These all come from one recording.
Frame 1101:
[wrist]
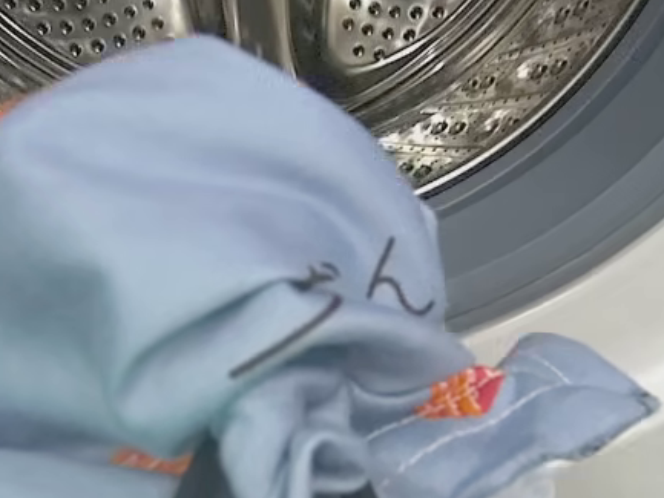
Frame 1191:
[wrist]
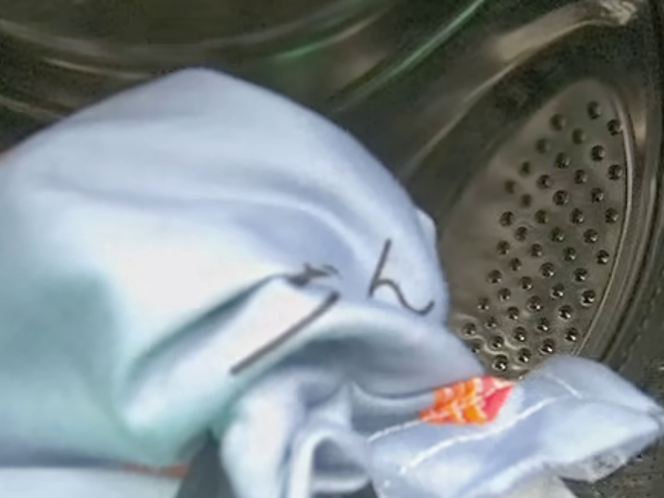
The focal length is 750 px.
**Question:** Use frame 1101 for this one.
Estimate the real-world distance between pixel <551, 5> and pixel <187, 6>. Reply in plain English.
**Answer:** Estimated: 26.3 cm.

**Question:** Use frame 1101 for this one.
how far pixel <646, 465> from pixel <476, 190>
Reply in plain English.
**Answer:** The distance is about 15.3 cm.

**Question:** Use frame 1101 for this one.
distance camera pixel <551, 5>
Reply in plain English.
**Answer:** The camera is 54.6 cm from pixel <551, 5>.

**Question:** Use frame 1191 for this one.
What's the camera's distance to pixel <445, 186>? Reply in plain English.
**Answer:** 44.1 cm.

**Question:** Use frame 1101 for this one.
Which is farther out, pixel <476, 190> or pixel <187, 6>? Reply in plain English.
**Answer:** Pixel <187, 6>, I'd say.

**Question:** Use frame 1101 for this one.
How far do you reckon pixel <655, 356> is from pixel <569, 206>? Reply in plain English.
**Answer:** Estimated: 8.3 cm.

